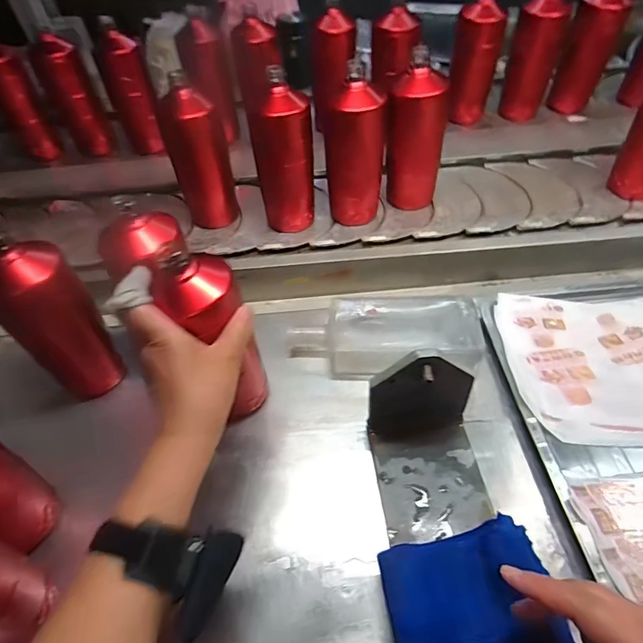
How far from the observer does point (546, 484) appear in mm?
419

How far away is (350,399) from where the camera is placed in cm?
50.3

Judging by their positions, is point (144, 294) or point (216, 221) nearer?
point (144, 294)

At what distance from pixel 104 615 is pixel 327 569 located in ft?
0.627

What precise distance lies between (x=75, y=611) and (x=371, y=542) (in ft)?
0.793

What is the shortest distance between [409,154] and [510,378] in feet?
1.134

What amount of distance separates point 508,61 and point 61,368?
90.5 centimetres

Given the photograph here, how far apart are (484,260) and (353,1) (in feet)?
3.988

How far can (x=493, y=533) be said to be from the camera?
0.365 m

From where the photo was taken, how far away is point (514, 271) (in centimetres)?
66.0

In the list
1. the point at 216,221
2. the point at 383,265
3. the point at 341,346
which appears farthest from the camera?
the point at 216,221

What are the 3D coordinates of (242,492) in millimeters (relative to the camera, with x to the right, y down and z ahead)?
(-79, 171, 436)

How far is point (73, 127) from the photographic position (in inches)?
34.13

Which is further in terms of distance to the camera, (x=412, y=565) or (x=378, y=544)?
(x=378, y=544)

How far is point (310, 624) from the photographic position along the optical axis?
36.0 centimetres

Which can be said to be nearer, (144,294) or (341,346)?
(144,294)

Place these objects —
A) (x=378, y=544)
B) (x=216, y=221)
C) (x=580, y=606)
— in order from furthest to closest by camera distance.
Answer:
(x=216, y=221)
(x=378, y=544)
(x=580, y=606)

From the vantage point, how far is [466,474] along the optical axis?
424mm

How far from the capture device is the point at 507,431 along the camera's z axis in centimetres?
45.9

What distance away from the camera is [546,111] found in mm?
854

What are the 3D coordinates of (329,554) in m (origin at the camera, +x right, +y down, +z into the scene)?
(0.007, 0.212, 0.395)

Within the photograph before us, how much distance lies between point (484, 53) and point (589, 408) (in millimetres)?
624

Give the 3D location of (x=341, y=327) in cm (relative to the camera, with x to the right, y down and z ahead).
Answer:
(2.4, 0.8, 51.9)
